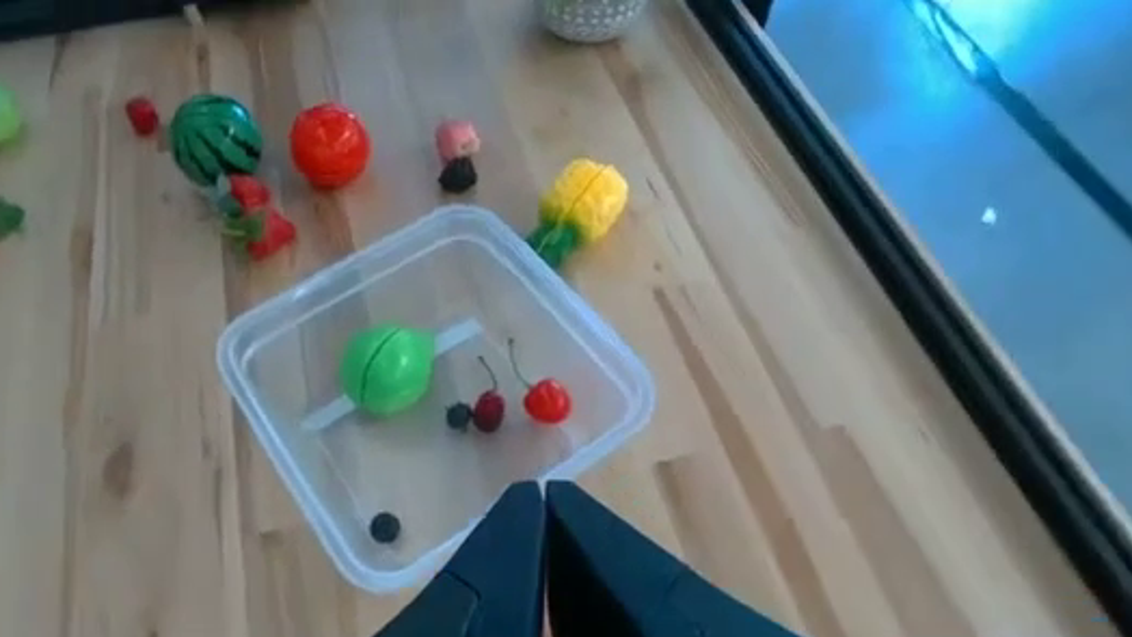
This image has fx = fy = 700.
If the left half of the photo were blacked out, could you still see the green ball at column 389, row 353? Answer: no
Would a person facing the camera need to reach to their left to get the green ball? Answer: no
